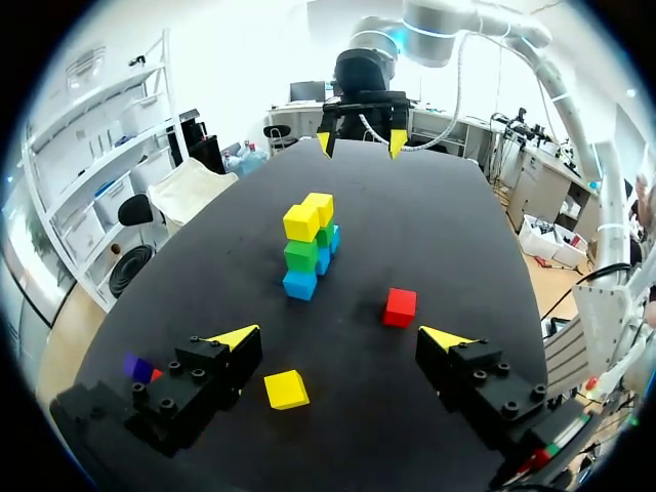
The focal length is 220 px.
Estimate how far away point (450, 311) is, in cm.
23.6
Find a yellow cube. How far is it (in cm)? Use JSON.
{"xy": [285, 390], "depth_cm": 15.5}
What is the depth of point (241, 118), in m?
2.080
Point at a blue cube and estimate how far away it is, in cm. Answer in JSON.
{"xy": [299, 284], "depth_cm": 23.9}
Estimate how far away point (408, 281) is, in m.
0.274
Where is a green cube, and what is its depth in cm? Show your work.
Location: (301, 255)
Edge pixels: (300, 241), (302, 270)
Size in pixels = √((302 - 300)² + (270 - 241)²) = 29 px
Physical size ≈ 3.2 cm
Distance = focal length × physical size / size in pixels = 220 × 3.2 / 29 = 24.3 cm
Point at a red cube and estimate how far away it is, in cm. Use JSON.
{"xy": [402, 301], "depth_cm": 21.7}
